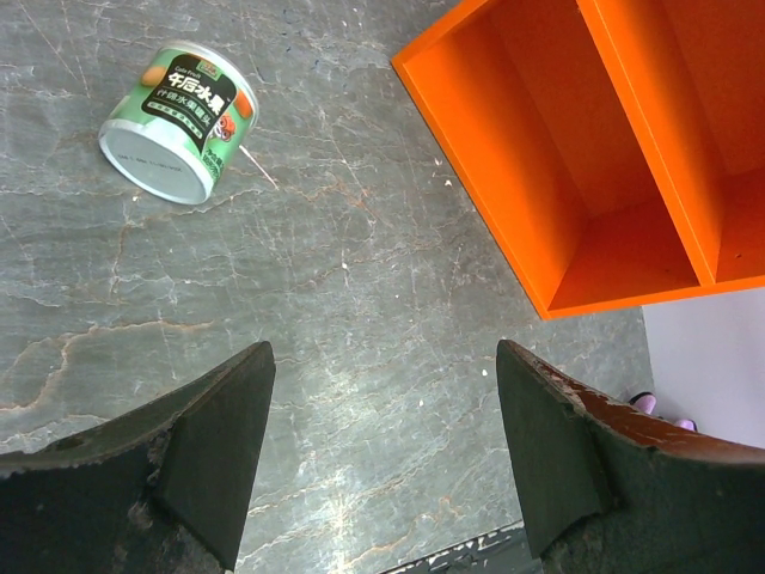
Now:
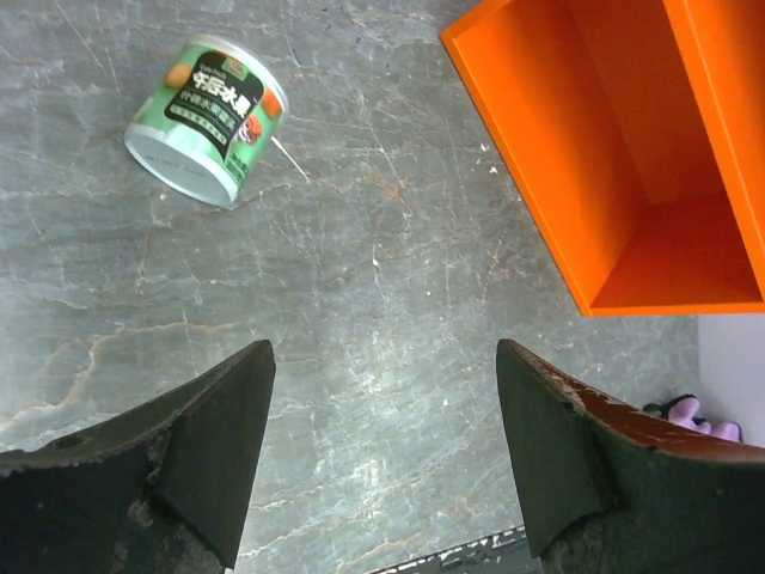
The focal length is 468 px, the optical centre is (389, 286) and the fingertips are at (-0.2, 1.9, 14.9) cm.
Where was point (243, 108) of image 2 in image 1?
[218, 106]
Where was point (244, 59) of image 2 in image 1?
[217, 62]
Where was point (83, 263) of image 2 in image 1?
[54, 261]
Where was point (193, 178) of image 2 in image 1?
[167, 175]
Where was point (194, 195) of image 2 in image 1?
[166, 196]
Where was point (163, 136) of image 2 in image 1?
[140, 129]
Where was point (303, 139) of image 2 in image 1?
[269, 148]
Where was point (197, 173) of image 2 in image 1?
[173, 168]
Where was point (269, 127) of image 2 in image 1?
[242, 126]
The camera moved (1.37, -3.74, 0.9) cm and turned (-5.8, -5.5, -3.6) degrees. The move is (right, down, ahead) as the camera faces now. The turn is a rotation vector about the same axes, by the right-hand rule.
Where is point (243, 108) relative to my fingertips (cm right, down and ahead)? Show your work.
Same point in image 1: (218, 106)
Lens distortion: small
With the camera's turn undone = (218, 106) rotated by (5.8, 5.5, 3.6) degrees = (274, 46)
Disparity in y = 46 - 108 = -62 px
Pixels from centre = 46 - 286 = -240 px
Depth = (focal length * move down - pixels from centre * move ahead) / disparity = (468 * (-3.74) - (-240) * 0.9) / (-62) = (-1750.32 - (-216)) / (-62) = -1534.32 / (-62) = 24.7 cm
Right of the camera = (x - centre x) * depth / focal length = (243 - 389) * 24.7 / 468 = -7.7 cm
Down from the camera = (y - centre y) * depth / focal length = (108 - 286) * 24.7 / 468 = -9.4 cm
Offset = (right, down, depth) - fingertips = (-7.7, -9.4, 24.7) - (-0.2, 1.9, 14.9) = (-7.5, -11.3, 9.8) cm
If I closed now, would that point be between the fingertips? no
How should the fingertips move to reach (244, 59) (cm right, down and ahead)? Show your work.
Same point in image 1: (217, 62)
Lens distortion: small
With the camera's turn undone = (217, 62) rotated by (5.8, 5.5, 3.6) degrees = (274, -1)
Disparity in y = -1 - 59 = -60 px
Pixels from centre = -1 - 286 = -287 px
Depth = (focal length * move down - pixels from centre * move ahead) / disparity = (468 * (-3.74) - (-287) * 0.9) / (-60) = (-1750.32 - (-258.3)) / (-60) = -1492.02 / (-60) = 24.9 cm
Right of the camera ~ -7.8 cm
Down from the camera ~ -12.2 cm
Offset = (right, down, depth) - fingertips = (-7.8, -12.2, 24.9) - (-0.2, 1.9, 14.9) = (-7.6, -14.1, 10.0) cm
If I closed now, would that point be between the fingertips? no
